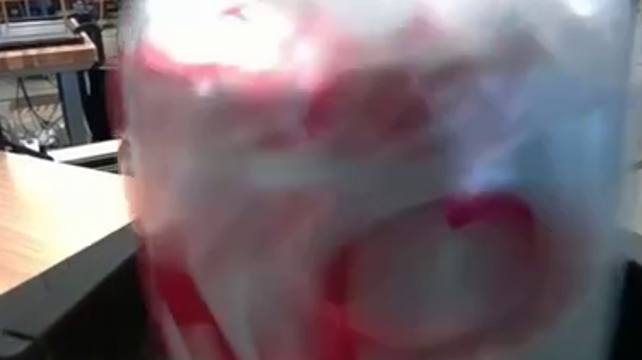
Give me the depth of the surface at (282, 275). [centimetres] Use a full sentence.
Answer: The camera is separated from the surface at (282, 275) by 6.8 cm.
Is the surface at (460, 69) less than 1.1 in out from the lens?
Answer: No
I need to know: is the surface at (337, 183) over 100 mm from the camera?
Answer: No
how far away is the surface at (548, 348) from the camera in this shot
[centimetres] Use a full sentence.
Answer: In camera coordinates, the surface at (548, 348) has a depth of 7.3 cm.
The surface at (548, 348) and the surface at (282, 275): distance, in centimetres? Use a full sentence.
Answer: The real-world distance between the surface at (548, 348) and the surface at (282, 275) is approximately 3.6 cm.
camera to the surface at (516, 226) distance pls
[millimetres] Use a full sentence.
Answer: Seen from the camera, the surface at (516, 226) lies at a depth of 67 mm.
